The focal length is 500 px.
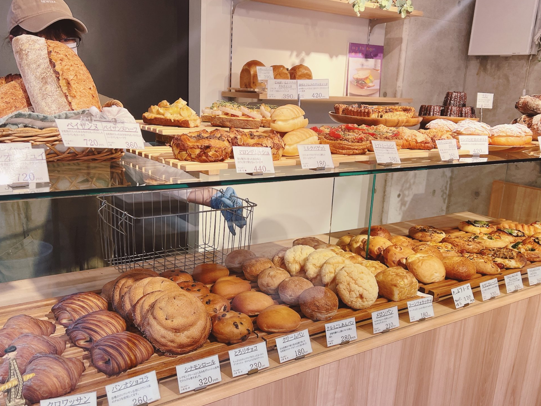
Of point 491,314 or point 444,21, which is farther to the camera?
point 444,21

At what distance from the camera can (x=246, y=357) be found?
1.13 meters

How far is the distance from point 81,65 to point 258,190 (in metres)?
0.67

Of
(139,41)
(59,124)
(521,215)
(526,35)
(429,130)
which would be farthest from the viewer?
(526,35)

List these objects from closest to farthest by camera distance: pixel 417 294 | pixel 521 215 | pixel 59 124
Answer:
1. pixel 59 124
2. pixel 417 294
3. pixel 521 215

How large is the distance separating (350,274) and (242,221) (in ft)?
1.08

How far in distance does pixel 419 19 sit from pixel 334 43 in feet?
3.01

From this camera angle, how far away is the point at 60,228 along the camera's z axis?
1.08m

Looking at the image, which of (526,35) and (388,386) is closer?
(388,386)

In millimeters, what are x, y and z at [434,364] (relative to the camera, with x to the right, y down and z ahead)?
(496, 487, 1493)

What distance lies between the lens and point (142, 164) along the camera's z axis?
1.18 meters

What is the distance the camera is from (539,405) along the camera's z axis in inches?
77.3

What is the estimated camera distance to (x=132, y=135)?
113 centimetres

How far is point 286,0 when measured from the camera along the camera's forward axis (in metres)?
3.56

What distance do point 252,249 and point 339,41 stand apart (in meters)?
3.19

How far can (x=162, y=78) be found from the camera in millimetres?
3533

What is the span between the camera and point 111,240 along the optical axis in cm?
135

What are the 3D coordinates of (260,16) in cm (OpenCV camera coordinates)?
(-8, -135, 368)

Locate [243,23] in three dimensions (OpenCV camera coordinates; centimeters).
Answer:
(-20, -127, 361)

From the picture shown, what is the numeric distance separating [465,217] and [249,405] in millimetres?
1487

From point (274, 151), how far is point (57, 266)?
24.5 inches

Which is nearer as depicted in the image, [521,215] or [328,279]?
[328,279]

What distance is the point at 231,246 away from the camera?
1.46 meters
